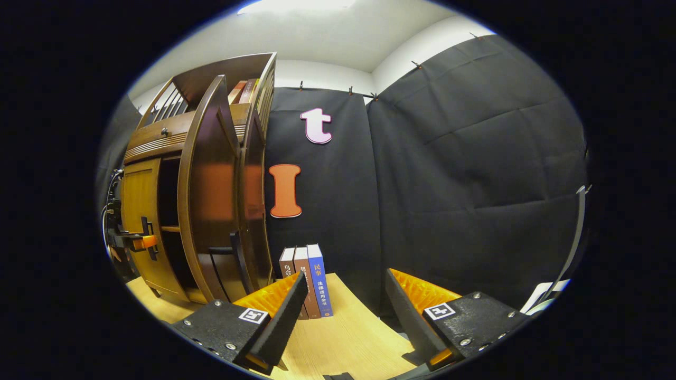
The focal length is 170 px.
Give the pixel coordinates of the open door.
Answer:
(208, 195)

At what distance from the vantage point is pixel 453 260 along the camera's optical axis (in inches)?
21.08

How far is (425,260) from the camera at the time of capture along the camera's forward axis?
669 millimetres

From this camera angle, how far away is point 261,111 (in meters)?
0.55

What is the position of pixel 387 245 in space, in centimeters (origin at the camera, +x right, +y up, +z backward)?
(28.6, -34.8, -93.7)

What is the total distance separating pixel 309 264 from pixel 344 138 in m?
0.87

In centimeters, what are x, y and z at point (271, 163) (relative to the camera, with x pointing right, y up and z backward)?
(-38.6, 19.0, -88.3)

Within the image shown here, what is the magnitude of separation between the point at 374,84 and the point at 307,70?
96.0 centimetres

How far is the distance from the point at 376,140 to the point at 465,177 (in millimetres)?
682

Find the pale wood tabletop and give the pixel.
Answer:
(343, 343)

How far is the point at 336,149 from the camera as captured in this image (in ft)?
3.28

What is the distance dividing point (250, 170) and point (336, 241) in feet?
2.21

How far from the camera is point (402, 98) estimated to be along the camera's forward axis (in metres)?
0.83

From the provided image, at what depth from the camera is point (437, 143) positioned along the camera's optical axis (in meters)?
0.65

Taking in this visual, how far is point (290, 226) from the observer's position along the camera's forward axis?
0.89 m

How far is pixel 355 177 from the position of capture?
39.56 inches

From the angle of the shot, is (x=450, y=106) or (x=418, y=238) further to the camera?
(x=418, y=238)

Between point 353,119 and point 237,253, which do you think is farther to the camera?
point 353,119
